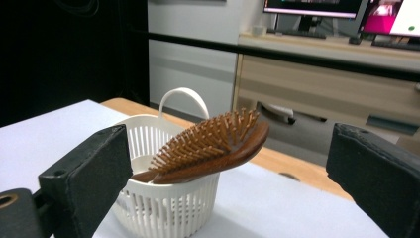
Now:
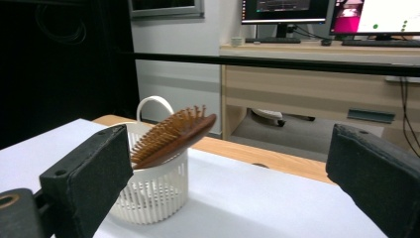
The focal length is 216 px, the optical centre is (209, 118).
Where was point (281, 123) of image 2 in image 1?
[292, 121]
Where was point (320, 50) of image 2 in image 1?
[347, 48]
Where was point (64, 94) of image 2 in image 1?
[72, 69]
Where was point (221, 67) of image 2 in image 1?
[238, 57]
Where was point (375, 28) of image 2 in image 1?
[411, 30]
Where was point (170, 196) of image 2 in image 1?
[196, 214]
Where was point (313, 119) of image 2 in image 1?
[325, 120]
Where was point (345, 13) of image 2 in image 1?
[379, 10]
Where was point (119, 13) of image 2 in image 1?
out of view
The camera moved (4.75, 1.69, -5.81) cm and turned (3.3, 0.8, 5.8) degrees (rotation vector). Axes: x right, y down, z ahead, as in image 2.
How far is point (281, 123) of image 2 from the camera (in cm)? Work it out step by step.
Same point in image 1: (292, 121)
Lens distortion: small
Without the rotation = (292, 121) rotated by (-3.3, -0.8, -5.8) degrees = (289, 125)
Disparity in x = 289 - 281 = 8 px, too small to triangulate
Depth by eye ~ 193.4 cm
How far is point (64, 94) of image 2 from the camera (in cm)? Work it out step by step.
Same point in image 1: (72, 69)
Lens distortion: small
Without the rotation = (72, 69) rotated by (-3.3, -0.8, -5.8) degrees = (65, 96)
Disparity in y = 96 - 94 = 2 px, too small to triangulate
Depth by eye ~ 137.9 cm
